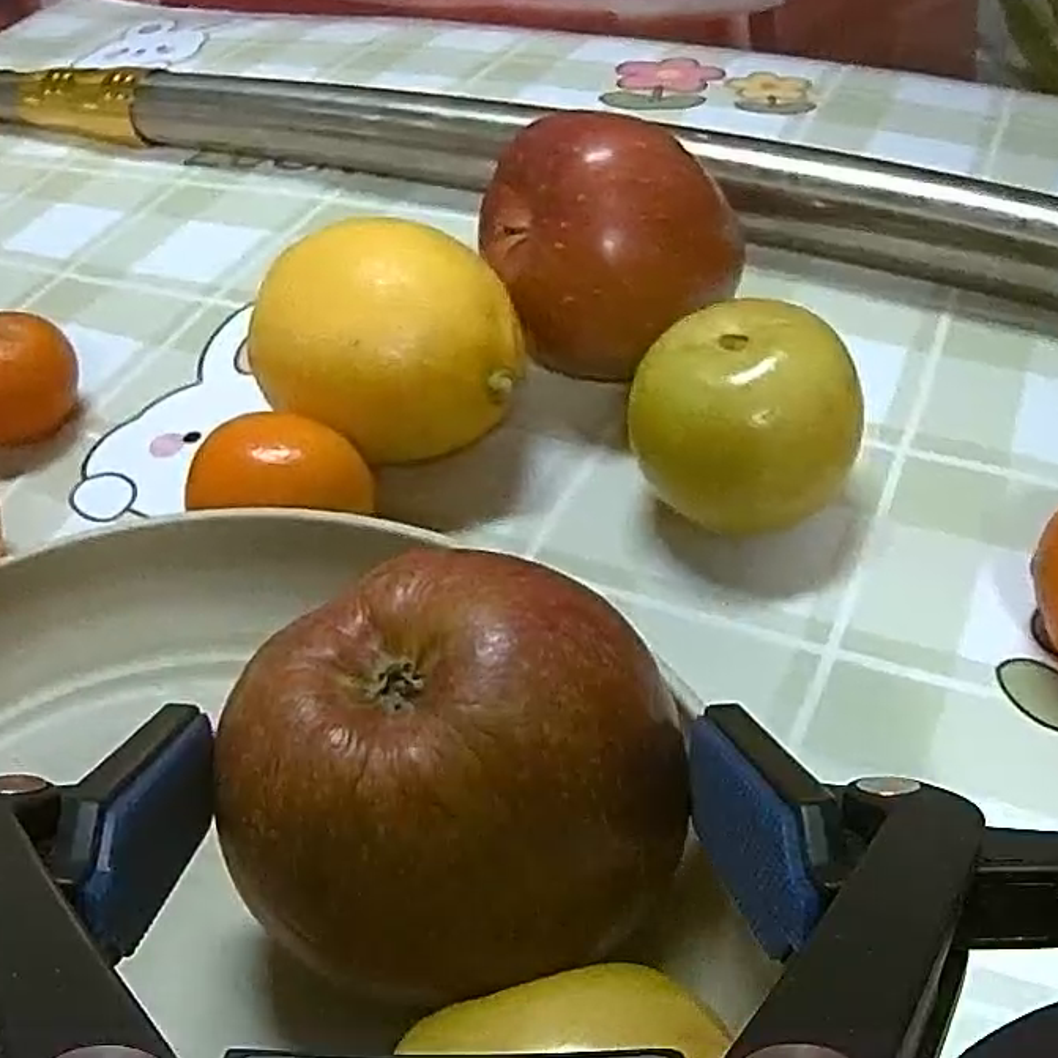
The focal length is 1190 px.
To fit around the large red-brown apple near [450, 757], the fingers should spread 2.2 inches.
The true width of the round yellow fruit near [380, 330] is 2.4 inches.
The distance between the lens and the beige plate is 8.7 inches.
